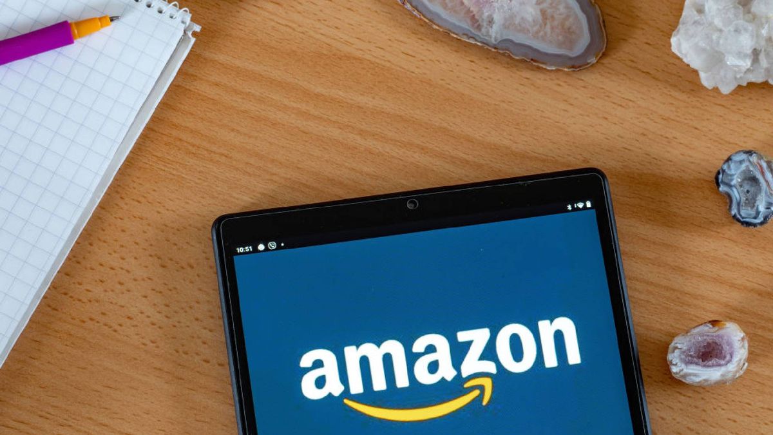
Looking at this photo, what's the depth of the agate slice seen at (710, 354) in cm? Answer in a sentence. Answer: From where the picture was taken, the agate slice seen at (710, 354) is about 44.1 centimeters away.
Check whether the width of the tablet bezel seen at (419, 220) is under 8 centimeters. Answer: No.
Tell me the width of the agate slice seen at (710, 354) in the real world. Measure in cm. Answer in a sentence. Answer: For the agate slice seen at (710, 354), the width is 3.0 centimeters.
Estimate depth: the tablet screen seen at (435, 331). Measure in cm. Answer in a sentence. Answer: The photo places the tablet screen seen at (435, 331) at a depth of 44.1 centimeters.
